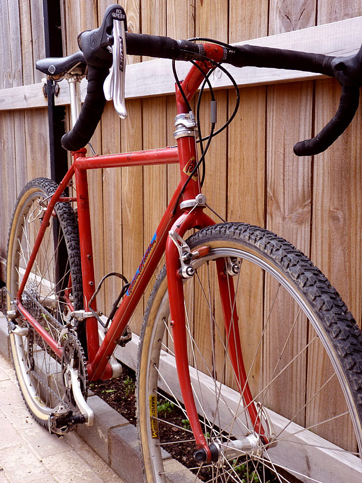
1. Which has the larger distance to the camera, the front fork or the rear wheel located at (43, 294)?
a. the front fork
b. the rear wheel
b.
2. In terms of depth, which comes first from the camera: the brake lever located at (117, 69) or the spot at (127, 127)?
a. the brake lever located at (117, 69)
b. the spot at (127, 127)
a.
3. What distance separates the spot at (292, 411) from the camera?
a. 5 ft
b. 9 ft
a.
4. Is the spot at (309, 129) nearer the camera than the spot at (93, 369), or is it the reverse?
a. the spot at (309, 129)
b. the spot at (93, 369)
a.
